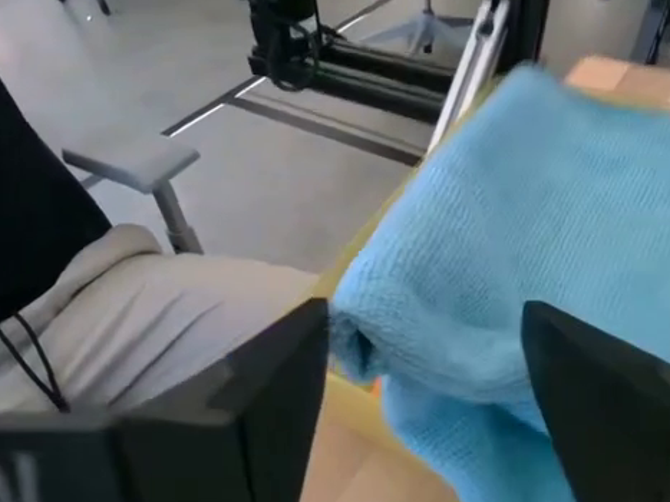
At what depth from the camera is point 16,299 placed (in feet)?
1.67

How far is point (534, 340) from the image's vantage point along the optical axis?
9.2cm

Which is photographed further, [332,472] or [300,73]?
[300,73]

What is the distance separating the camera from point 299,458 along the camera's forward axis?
0.09 m

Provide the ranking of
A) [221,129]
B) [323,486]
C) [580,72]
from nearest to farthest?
[323,486] → [580,72] → [221,129]

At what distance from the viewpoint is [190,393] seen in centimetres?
6.7

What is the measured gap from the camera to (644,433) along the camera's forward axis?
0.06 meters

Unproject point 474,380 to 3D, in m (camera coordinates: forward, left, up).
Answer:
(0.122, -0.037, -0.035)

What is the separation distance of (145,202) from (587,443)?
1524 millimetres

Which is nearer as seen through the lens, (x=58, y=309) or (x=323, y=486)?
(x=323, y=486)

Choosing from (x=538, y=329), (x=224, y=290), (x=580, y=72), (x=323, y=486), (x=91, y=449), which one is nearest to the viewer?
(x=91, y=449)

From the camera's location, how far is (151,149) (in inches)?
24.85

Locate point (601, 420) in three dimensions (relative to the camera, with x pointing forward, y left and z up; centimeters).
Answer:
(6.7, -4.1, -2.6)

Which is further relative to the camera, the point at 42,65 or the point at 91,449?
the point at 42,65

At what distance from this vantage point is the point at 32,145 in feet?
1.82

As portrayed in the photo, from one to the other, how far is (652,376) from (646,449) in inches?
0.50

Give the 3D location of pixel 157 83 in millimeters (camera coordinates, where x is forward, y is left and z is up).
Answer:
(2155, 784, 743)

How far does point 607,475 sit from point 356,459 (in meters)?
0.16

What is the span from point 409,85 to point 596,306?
0.970 feet

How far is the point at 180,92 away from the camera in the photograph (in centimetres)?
206.5

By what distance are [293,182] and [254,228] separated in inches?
8.79

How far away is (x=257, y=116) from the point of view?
185.5 centimetres

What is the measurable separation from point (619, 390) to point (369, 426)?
0.545 ft
